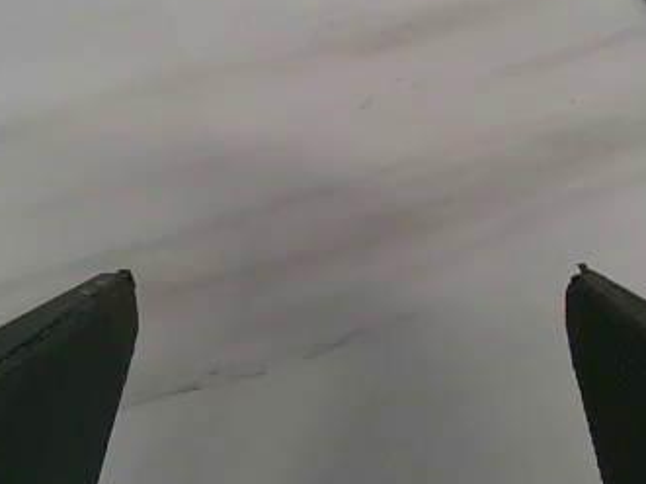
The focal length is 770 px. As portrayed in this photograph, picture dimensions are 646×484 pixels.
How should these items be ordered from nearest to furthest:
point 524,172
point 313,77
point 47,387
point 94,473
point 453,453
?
point 47,387 → point 94,473 → point 453,453 → point 524,172 → point 313,77

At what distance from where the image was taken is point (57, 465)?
0.118m

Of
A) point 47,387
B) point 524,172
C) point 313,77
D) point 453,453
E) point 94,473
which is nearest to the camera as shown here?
point 47,387

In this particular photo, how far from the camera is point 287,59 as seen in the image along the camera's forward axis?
0.255 metres

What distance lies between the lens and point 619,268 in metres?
0.212

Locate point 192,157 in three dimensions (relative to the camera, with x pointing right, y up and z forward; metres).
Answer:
(-0.041, 0.027, 0.240)

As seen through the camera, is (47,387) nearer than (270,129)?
Yes

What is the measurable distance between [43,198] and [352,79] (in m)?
0.104

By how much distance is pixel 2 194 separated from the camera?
0.790 feet

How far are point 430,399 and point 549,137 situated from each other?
0.090m

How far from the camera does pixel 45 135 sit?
249 millimetres

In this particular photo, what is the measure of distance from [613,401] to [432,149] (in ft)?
0.403

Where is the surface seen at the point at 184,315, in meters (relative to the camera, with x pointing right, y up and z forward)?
(-0.039, -0.020, 0.217)

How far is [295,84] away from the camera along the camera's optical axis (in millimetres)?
249

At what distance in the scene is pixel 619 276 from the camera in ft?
0.694

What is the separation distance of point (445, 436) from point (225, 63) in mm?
140

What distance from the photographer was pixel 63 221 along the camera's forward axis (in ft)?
0.769

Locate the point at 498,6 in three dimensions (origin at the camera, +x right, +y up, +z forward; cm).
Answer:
(6.1, 8.1, 25.7)

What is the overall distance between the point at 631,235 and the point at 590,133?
0.036 meters

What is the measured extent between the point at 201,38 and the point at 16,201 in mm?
82

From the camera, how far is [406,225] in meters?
0.224

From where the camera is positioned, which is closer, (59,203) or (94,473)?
(94,473)

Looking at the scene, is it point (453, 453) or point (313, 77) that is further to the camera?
point (313, 77)
